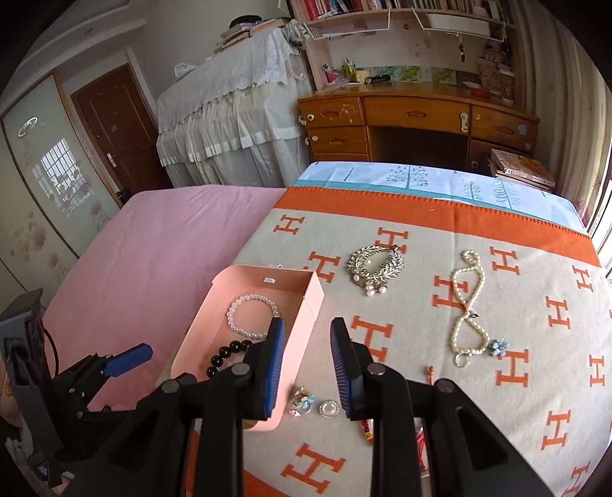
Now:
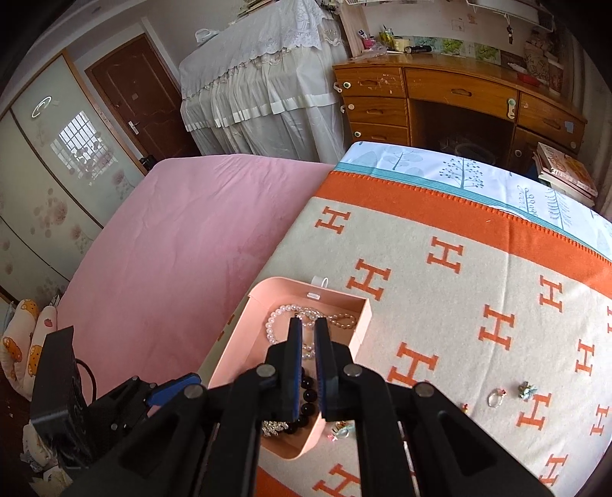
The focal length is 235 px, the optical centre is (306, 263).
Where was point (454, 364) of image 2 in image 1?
[410, 330]
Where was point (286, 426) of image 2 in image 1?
hidden
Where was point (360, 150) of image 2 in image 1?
[316, 168]
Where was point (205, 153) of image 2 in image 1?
[178, 186]
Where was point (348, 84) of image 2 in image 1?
[312, 116]
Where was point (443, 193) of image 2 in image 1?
[388, 193]
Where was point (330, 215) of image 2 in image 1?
[286, 221]
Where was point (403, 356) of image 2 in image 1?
[357, 328]
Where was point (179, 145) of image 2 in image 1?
[153, 182]
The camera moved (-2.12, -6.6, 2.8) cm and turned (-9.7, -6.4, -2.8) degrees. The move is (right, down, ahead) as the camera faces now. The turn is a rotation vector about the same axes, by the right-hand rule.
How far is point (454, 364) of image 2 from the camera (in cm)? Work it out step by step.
Match in image 1: (410, 330)
Lens distortion: too large to triangulate
Depth by eye ≈ 19.3 cm
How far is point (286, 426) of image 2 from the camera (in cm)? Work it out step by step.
Match in image 1: hidden, so can't triangulate
Depth by eye ≈ 19.6 cm
